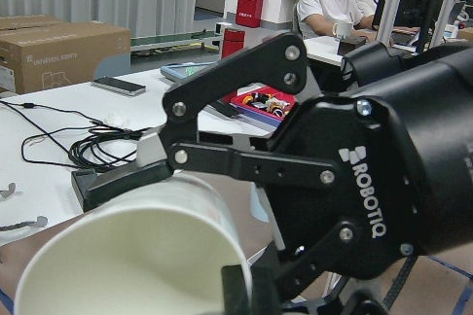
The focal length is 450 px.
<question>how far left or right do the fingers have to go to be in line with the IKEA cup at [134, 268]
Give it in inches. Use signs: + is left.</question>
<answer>2.0</answer>
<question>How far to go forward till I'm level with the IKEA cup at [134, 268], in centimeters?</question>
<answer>4.7</answer>
